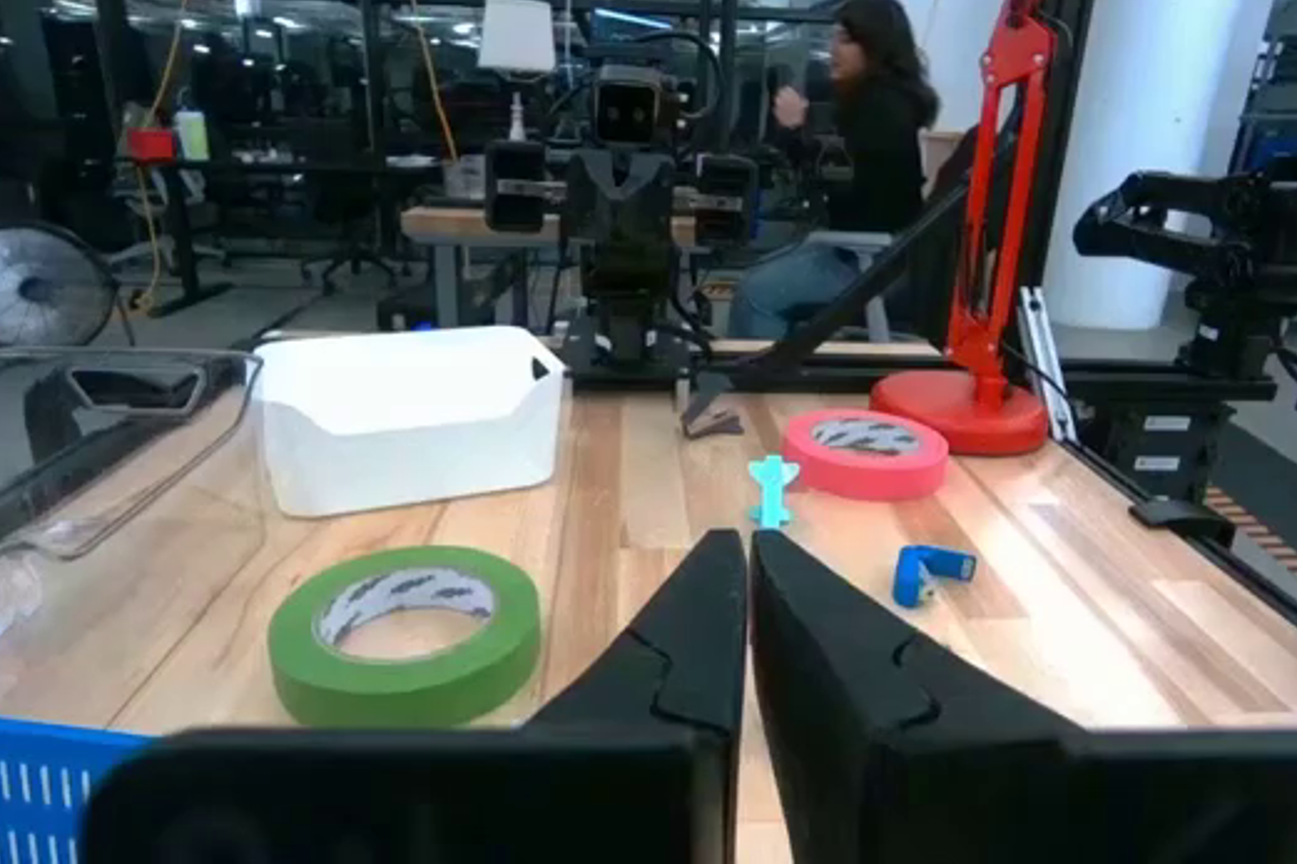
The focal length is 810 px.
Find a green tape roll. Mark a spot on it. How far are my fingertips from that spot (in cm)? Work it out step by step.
Where the fingertips would meet: at (749, 565), depth ≈ 11.0 cm
Green tape roll: at (339, 690), depth ≈ 32.0 cm
Forward = object depth - fingertip depth = 32.0 - 11.0 = 21.0 cm
Right of the fingertips ≈ -14.4 cm
Down from the fingertips ≈ 8.7 cm
Total distance = √(forward² + right² + down²) = √(21.0² + (-14.4)² + 8.7²) = 26.9 cm
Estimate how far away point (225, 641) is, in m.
0.383
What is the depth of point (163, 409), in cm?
62.4
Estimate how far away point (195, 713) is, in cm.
33.7
